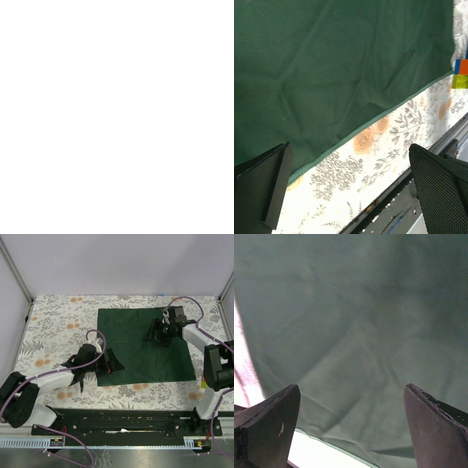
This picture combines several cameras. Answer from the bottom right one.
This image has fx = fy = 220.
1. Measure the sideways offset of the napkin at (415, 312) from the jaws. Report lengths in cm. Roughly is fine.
Right by 5 centimeters.
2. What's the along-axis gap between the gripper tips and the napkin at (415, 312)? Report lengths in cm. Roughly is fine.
Approx. 6 centimeters.
